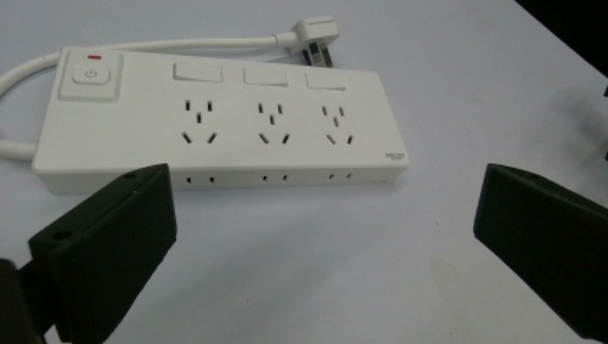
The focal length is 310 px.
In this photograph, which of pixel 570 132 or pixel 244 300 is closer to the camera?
pixel 244 300

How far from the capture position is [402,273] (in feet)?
0.651

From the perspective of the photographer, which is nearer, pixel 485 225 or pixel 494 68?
pixel 485 225

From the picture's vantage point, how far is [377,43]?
30.4 centimetres

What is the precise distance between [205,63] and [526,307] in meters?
0.271

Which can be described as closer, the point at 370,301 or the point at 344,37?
the point at 370,301

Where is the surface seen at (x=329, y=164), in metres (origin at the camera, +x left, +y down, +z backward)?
(-0.015, -0.005, -0.192)

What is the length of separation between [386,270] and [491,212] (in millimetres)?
119

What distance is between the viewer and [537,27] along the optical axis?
425 millimetres

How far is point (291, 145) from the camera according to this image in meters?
0.192

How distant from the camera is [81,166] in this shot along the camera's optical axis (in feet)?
0.506

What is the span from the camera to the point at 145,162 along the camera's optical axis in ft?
0.537

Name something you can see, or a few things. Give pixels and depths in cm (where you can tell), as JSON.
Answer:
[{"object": "larger power button", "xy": [89, 75], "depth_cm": 17.5}, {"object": "power strip", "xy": [215, 122], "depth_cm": 18.5}, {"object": "white cord", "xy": [179, 45]}, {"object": "white plug", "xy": [316, 39], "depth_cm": 24.1}]

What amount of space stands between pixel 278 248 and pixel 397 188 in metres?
0.099

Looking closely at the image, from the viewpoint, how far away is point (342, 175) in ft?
0.668

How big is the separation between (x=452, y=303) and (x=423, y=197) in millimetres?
73

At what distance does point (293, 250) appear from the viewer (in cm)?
18.7

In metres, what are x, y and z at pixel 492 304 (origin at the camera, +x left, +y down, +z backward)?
(-0.125, 0.088, -0.204)
